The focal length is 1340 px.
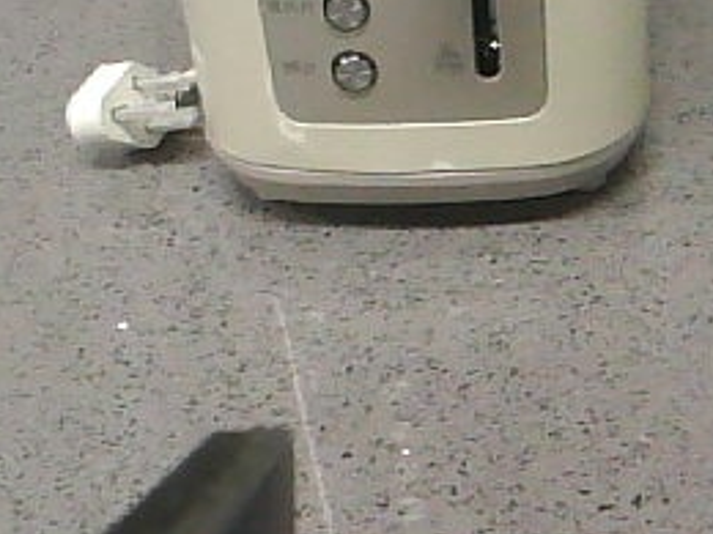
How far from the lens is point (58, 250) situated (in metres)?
0.456

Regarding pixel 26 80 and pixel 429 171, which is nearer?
pixel 429 171

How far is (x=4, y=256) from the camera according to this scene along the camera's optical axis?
1.499ft

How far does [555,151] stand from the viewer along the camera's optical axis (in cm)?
41.3

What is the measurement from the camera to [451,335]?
398 millimetres

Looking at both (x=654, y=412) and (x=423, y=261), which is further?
(x=423, y=261)

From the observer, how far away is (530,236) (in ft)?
1.414

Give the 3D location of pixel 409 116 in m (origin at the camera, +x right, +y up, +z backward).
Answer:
(0.016, 0.046, -0.408)

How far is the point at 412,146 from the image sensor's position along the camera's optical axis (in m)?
0.414

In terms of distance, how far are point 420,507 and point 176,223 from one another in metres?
0.157

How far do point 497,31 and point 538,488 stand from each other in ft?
0.436

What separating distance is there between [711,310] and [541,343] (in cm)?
5.2

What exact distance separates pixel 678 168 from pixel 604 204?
34 millimetres

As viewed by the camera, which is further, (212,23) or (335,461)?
(212,23)

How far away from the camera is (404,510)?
0.346 metres

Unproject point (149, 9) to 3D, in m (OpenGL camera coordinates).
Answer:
(-0.089, 0.112, -0.595)

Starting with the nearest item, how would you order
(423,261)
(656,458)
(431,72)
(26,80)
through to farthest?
1. (656,458)
2. (431,72)
3. (423,261)
4. (26,80)

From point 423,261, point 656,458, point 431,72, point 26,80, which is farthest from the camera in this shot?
point 26,80

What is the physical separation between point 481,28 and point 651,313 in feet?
0.323

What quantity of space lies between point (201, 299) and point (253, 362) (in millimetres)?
36

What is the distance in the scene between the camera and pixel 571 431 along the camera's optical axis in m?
0.361

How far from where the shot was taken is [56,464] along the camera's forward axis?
1.238 feet

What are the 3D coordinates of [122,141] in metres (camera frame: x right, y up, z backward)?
(-0.081, 0.044, -0.480)
